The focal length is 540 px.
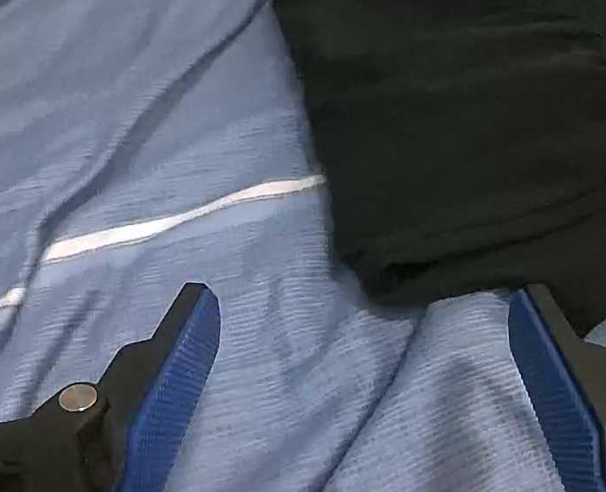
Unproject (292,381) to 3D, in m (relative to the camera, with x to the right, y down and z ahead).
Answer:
(-0.004, 0.041, 0.161)

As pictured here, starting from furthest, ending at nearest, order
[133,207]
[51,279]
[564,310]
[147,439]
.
[133,207]
[51,279]
[564,310]
[147,439]

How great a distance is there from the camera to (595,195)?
0.562 ft

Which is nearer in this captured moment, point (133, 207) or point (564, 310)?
point (564, 310)

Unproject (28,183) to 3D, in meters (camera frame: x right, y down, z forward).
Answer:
(-0.116, -0.022, 0.205)

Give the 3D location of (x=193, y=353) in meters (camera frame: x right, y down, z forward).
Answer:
(-0.022, 0.022, 0.105)

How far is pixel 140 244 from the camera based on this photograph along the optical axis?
7.48 inches

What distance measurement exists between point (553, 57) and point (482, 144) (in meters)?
0.05

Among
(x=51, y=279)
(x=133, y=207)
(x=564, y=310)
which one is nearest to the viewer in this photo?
(x=564, y=310)

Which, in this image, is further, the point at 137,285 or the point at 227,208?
the point at 227,208

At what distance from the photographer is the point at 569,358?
85mm

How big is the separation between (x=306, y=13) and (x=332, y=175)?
0.10m

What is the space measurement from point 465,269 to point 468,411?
0.05 meters

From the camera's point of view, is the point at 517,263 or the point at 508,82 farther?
the point at 508,82

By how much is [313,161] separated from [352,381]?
3.66 inches

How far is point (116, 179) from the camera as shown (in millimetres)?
206

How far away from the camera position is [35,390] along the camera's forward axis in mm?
153

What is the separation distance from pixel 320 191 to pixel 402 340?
6.9 cm

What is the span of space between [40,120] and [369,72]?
0.16 metres

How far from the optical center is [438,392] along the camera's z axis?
146 mm

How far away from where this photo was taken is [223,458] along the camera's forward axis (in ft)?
0.48

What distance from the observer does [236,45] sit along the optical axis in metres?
0.26

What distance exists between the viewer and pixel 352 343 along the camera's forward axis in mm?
165
